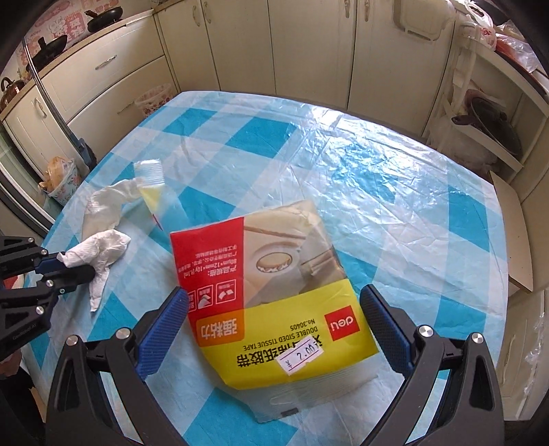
Find the distance between the glossy worktop at pixel (x=395, y=192) and the camera. (in inches) Answer in a sentence.
Answer: It's roughly 6.0 inches from the lens.
Find the distance between the tape packet at pixel (x=271, y=292) and the camera. (in inches) Answer in a sentence.
Answer: It's roughly 4.1 inches from the lens.
Find the distance between point (x=309, y=280) and the camera. (in inches) Answer in a sentence.
Answer: It's roughly 4.3 inches from the lens.
Find the distance between point (x=403, y=129) and the camera. (in inches) Answer in a sentence.
Answer: It's roughly 28.8 inches from the lens.
Find the distance between point (x=136, y=342) and the camera. (in inches) Answer in a sentence.
Answer: It's roughly 2.3 inches from the lens.
Find the distance between point (x=132, y=279) and the camera. (in inches) Answer in a sentence.
Answer: It's roughly 5.2 inches from the lens.
